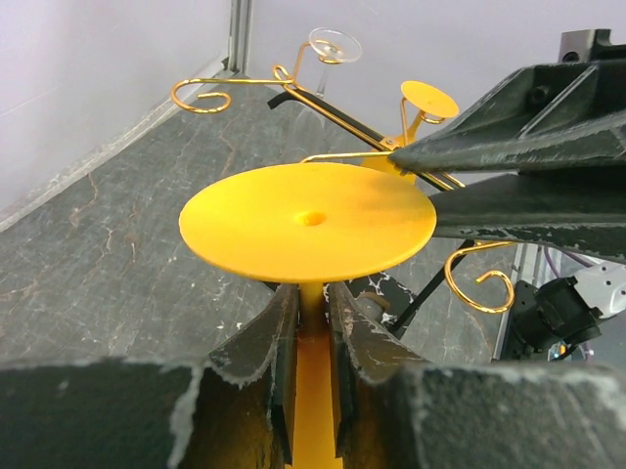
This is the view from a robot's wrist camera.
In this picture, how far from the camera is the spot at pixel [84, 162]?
The depth is 60.7 centimetres.

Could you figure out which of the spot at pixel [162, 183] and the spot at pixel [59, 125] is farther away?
The spot at pixel [162, 183], by depth.

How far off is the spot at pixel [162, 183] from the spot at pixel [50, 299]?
It comes to 24.2 centimetres.

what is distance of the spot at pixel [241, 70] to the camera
Looks like 90.2 centimetres.

